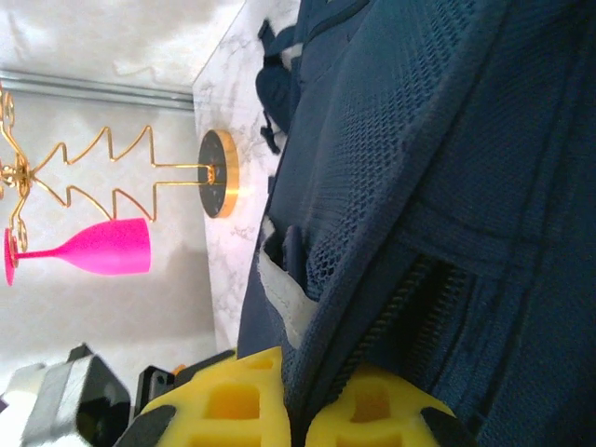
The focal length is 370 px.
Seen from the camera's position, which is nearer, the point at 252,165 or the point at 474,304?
the point at 474,304

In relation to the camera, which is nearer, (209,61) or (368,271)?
(368,271)

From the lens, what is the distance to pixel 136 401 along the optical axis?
0.222 meters

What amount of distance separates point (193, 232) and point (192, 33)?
40.3 cm

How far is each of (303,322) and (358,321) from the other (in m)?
0.012

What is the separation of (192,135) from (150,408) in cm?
84.3

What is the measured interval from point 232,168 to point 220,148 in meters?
0.044

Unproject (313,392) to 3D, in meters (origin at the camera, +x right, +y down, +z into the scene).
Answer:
(0.003, 0.031, 0.067)

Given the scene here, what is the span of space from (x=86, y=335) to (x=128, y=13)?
0.561m

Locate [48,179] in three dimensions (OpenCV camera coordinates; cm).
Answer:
(-46.9, -8.9, 68.4)

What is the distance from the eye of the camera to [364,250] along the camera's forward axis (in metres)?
0.064

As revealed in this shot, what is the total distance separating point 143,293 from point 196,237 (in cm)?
16.1

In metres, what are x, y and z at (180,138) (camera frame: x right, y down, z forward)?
(-0.266, -0.200, 0.827)

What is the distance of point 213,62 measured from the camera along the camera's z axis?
65.7 cm

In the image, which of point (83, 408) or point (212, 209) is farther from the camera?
point (212, 209)

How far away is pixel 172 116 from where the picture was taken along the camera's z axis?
822 mm

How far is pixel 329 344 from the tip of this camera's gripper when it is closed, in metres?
0.033

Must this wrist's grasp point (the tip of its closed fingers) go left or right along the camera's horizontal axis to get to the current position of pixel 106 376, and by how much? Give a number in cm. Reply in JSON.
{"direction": "left", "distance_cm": 9.9}

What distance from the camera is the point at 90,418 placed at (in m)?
0.163

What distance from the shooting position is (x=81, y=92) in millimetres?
711

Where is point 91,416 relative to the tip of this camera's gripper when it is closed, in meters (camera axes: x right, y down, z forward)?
(-0.094, 0.050, 0.071)

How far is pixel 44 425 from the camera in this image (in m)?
0.150

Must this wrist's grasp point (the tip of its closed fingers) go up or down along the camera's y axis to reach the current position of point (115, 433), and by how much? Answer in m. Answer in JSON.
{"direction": "down", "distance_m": 0.069}

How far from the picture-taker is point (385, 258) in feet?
0.213

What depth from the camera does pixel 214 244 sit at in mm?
713

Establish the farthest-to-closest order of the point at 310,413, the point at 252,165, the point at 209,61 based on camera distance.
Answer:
the point at 209,61, the point at 252,165, the point at 310,413

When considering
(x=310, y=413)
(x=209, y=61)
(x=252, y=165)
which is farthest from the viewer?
(x=209, y=61)
